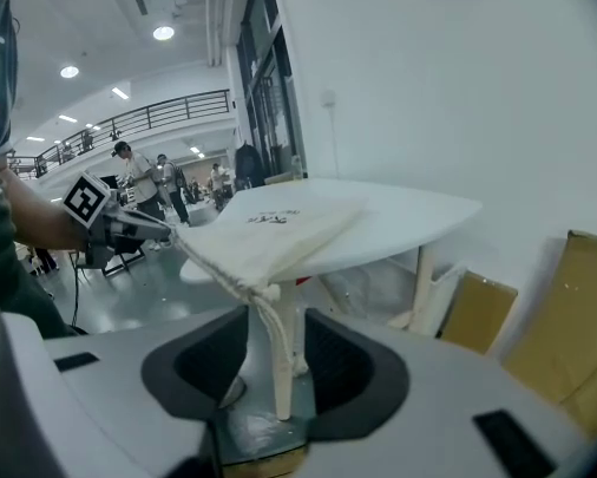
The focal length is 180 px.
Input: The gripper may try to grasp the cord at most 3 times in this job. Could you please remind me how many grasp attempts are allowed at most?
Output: At most 3 grasp attempts are allowed.
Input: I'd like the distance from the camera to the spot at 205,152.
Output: 5.12 metres or so.
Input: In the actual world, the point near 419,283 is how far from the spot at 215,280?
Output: I'd say 0.47 metres.
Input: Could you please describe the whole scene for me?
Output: A pale cloth drawstring pouch with dark printing lies over the edge of a white table, with a dark gripper's jaws in the foreground. On the left, someone's arm is beside a second gripping device with a black-and-white square marker. Behind them is a bright, large indoor space with people and an upper railing, and brown boards lean near the white wall on the right.
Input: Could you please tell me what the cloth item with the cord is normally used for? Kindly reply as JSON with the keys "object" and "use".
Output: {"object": "drawstring bag", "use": "holding and carrying small items"}
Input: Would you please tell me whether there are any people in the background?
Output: Yes, there are.
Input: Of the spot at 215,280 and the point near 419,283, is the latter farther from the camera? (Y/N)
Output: Y.
